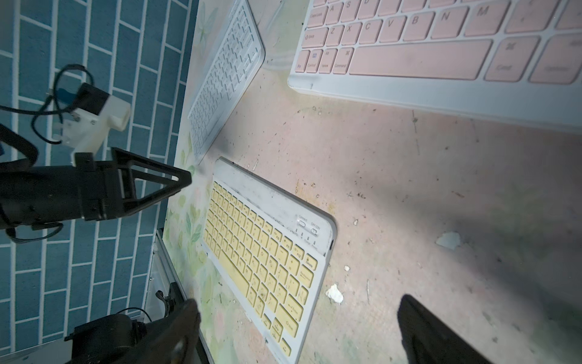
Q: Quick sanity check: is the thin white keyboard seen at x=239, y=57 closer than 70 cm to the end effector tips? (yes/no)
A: Yes.
